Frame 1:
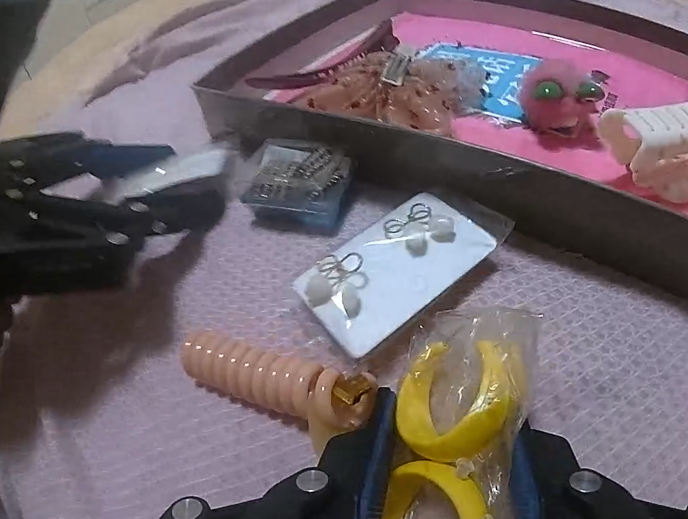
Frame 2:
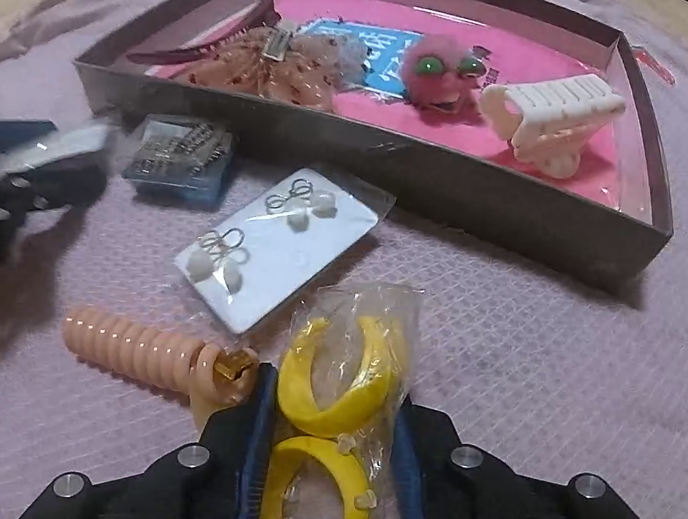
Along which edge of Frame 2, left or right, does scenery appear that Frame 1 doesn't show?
right
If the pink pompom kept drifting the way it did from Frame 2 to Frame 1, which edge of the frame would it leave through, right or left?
right
